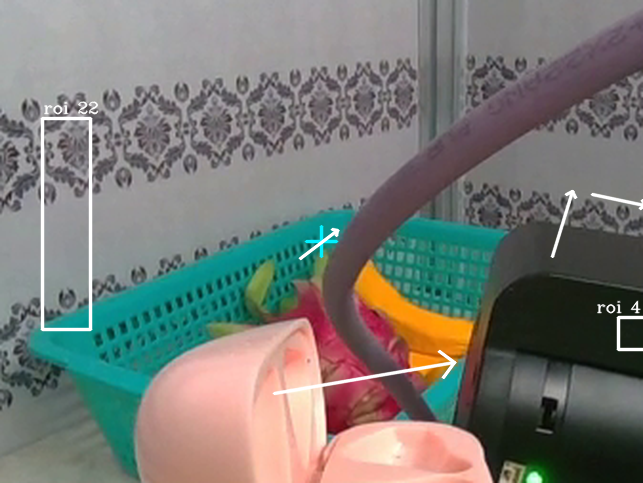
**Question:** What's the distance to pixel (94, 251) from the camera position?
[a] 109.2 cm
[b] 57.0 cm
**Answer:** b

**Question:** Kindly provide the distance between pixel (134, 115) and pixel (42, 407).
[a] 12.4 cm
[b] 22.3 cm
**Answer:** b

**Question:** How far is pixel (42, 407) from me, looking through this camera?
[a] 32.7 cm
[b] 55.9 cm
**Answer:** b

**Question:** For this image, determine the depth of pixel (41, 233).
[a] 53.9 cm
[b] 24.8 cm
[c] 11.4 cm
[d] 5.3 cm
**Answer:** a

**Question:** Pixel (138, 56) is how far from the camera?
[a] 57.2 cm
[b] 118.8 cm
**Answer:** a

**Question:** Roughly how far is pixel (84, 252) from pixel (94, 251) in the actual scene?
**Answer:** 0.7 cm

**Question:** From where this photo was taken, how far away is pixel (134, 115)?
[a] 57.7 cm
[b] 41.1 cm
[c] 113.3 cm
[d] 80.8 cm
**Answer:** a

